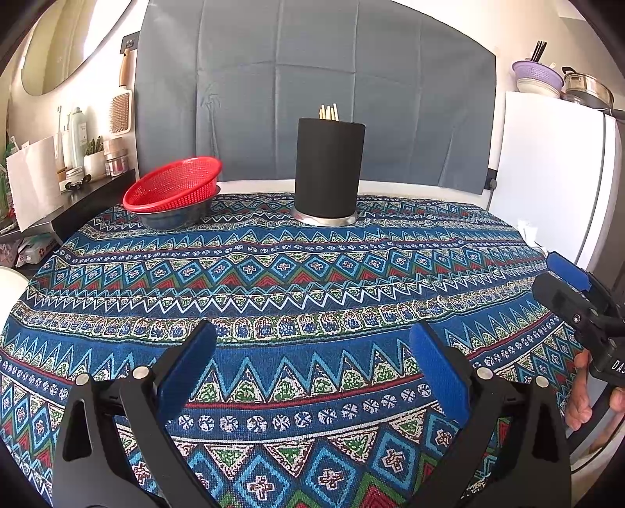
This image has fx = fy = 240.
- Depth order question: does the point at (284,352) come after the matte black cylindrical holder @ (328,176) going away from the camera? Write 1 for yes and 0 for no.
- 0
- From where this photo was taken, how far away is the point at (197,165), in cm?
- The point at (197,165) appears at a camera distance of 39.8 centimeters.
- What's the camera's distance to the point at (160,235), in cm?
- From the lens, the point at (160,235) is about 31.4 centimeters away.
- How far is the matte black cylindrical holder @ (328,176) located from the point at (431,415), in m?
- Straight-line distance, the matte black cylindrical holder @ (328,176) to the point at (431,415): 0.322 meters.
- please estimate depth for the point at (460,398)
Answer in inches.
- Measured from the camera, the point at (460,398) is 2.3 inches away.
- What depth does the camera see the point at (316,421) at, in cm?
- Along the camera's viewing axis, the point at (316,421) is 12.0 centimeters out.
